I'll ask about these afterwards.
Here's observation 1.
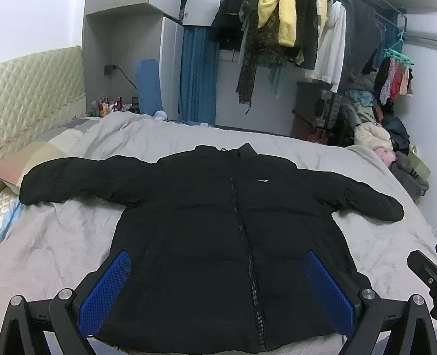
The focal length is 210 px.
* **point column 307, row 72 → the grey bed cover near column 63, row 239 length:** 156 cm
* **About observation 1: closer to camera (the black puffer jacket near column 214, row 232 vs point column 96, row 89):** the black puffer jacket near column 214, row 232
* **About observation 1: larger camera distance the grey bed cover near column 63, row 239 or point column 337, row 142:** point column 337, row 142
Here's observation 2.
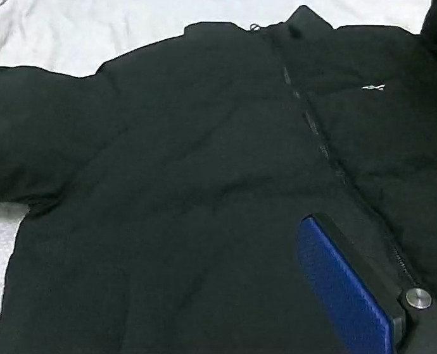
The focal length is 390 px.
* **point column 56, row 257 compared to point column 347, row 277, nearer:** point column 347, row 277
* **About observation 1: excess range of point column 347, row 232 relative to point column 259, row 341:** 28 cm
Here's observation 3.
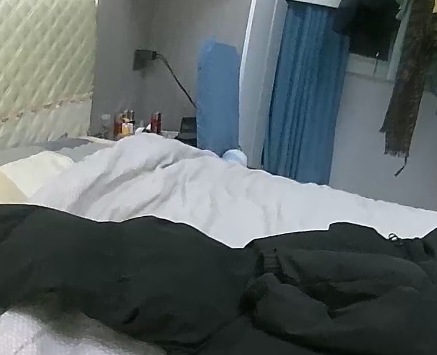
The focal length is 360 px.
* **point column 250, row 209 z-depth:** 73 cm
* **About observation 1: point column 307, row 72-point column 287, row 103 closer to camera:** point column 307, row 72
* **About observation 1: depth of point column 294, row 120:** 241 cm
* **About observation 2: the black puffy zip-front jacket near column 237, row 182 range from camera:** 33 cm
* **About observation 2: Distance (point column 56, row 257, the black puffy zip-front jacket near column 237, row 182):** 16 cm
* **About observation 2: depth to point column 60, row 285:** 26 cm
